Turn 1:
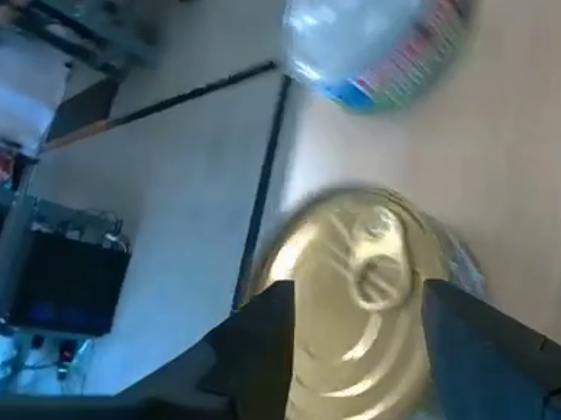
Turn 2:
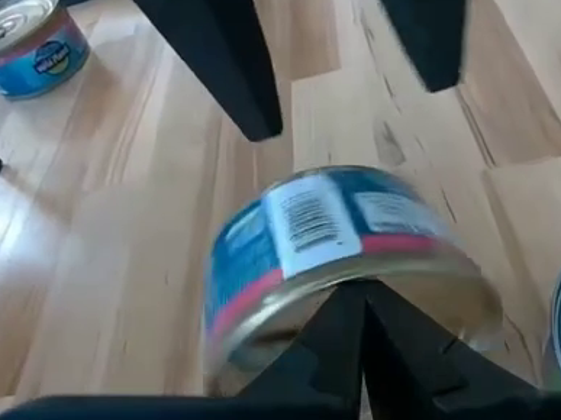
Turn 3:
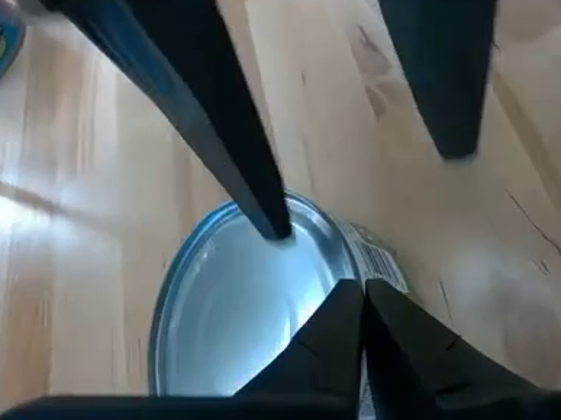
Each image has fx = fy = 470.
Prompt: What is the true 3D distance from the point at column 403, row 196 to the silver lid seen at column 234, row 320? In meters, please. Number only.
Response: 0.07

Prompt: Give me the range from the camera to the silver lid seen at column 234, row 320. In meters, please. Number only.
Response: 0.15

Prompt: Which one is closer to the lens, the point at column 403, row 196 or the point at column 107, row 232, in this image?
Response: point at column 403, row 196

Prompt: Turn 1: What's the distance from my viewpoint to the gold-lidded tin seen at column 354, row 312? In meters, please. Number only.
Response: 0.15

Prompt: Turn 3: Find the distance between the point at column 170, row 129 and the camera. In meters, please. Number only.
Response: 0.24

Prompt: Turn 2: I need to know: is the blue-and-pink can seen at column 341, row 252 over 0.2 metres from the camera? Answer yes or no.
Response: No.

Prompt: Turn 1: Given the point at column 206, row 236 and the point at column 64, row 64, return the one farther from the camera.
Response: point at column 64, row 64

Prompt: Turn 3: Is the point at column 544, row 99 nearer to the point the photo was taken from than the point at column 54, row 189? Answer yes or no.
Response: Yes.

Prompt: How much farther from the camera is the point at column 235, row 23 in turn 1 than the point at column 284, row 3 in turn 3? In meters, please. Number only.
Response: 2.45

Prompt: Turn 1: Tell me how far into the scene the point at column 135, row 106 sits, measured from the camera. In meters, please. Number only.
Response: 3.42

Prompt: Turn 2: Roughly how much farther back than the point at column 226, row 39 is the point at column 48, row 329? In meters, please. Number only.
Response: 0.14

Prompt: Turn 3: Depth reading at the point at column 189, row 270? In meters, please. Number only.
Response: 0.16

